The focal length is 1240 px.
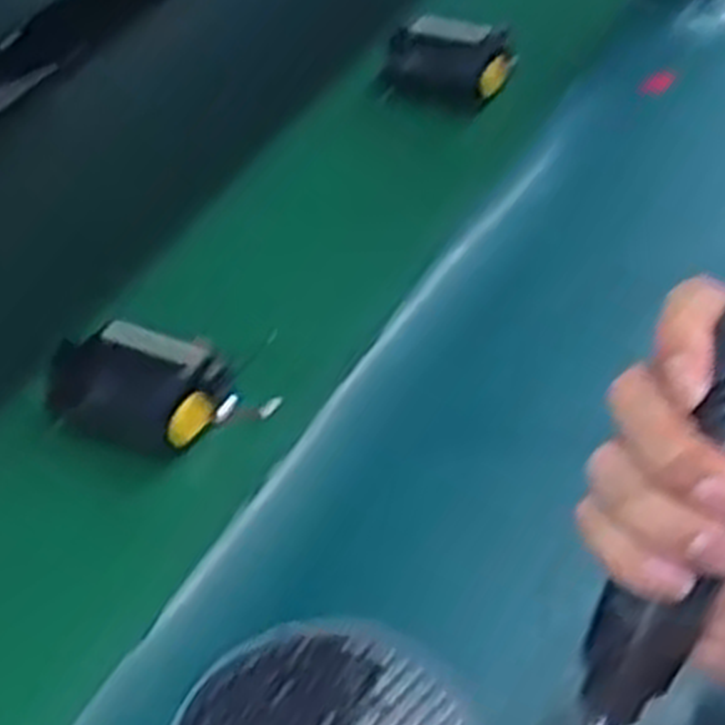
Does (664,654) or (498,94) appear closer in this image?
(664,654)

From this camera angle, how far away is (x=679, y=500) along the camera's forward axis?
346 mm

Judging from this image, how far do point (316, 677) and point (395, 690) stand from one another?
0.031 meters

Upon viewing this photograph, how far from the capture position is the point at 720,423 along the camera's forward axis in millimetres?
354

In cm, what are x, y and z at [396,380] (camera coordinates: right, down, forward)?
(1.8, 1.0, 66.8)

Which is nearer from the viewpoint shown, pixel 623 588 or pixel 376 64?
pixel 623 588

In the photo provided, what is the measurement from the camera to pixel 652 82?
0.773 m

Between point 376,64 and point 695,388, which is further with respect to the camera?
point 376,64

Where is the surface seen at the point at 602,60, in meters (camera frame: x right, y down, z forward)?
(0.144, -0.180, 0.753)

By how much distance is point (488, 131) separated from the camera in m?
0.779

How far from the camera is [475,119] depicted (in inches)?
30.68

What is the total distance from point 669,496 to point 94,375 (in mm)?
344

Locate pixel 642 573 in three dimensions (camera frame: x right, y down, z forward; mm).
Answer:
(82, 62, 357)

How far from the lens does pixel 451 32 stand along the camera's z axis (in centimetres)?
80.0

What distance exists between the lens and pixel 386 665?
48.4 centimetres

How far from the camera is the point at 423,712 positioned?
475 millimetres

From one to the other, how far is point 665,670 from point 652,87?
488mm

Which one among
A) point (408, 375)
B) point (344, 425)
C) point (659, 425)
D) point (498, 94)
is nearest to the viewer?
point (659, 425)

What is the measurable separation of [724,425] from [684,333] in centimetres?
3.0

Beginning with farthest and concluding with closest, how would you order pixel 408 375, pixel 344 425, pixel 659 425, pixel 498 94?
1. pixel 498 94
2. pixel 408 375
3. pixel 344 425
4. pixel 659 425

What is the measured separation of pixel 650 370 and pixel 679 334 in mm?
14

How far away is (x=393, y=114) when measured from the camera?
2.633 ft

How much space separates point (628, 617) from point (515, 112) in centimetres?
46.3
